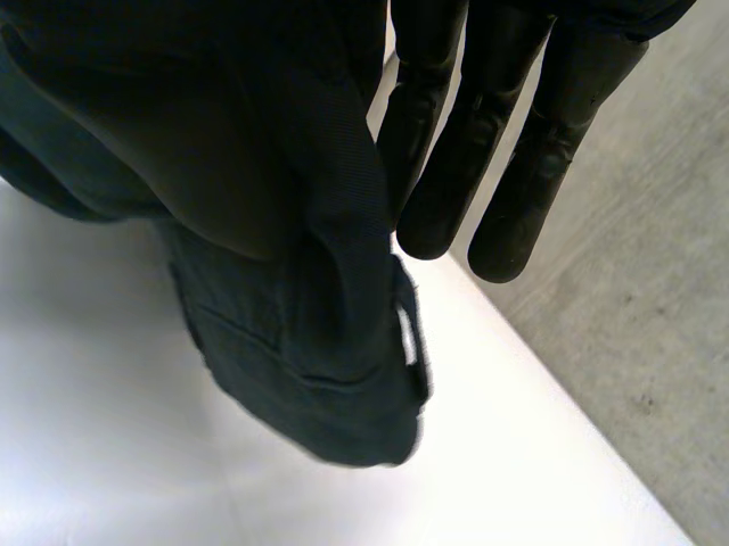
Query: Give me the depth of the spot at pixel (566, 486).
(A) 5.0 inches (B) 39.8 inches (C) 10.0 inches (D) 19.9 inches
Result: (D)
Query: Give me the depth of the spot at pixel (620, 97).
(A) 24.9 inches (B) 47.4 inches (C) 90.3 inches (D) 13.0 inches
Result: (A)
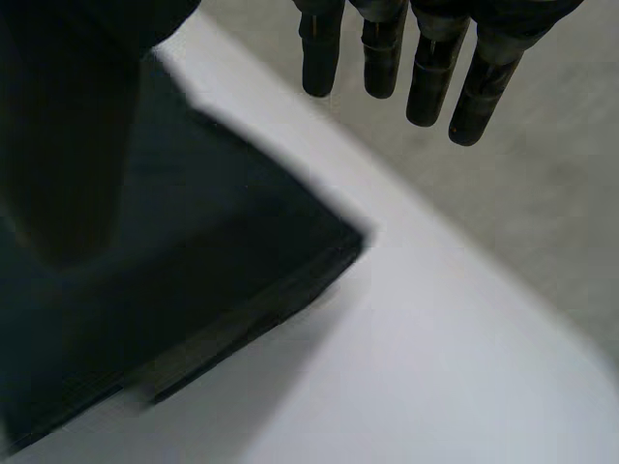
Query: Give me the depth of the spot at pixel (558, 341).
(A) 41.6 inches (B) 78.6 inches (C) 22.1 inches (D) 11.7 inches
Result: (C)
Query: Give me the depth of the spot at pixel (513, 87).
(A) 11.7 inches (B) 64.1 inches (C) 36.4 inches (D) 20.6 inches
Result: (D)
